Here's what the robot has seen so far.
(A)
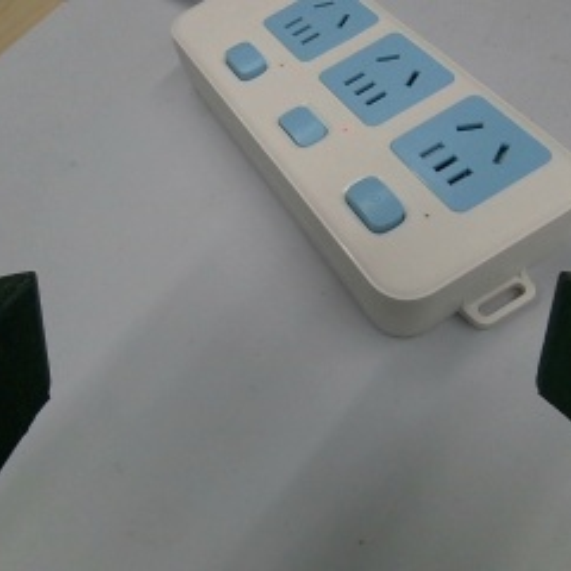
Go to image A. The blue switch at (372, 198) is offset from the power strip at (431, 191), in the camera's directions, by 0.018 metres left, 0.002 metres down and 0.000 metres forward.
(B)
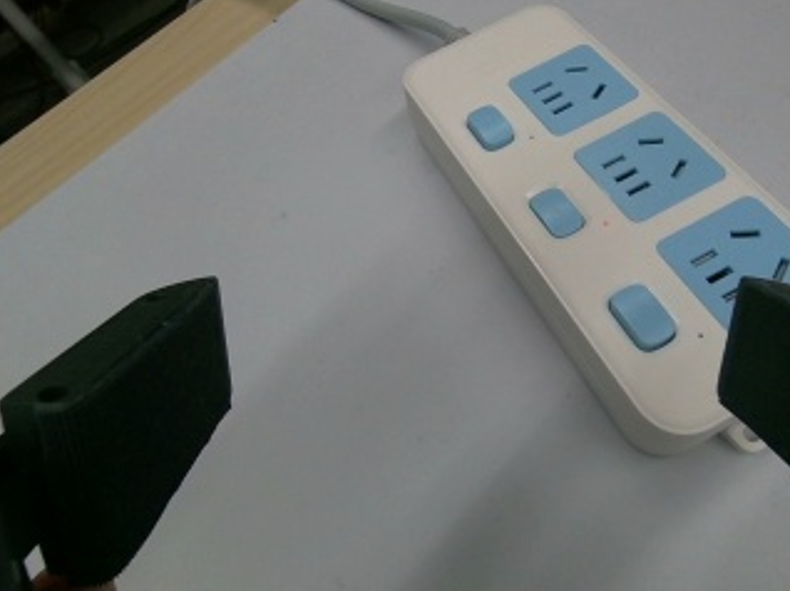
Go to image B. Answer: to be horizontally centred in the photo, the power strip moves left.
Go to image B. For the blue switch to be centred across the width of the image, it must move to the left.
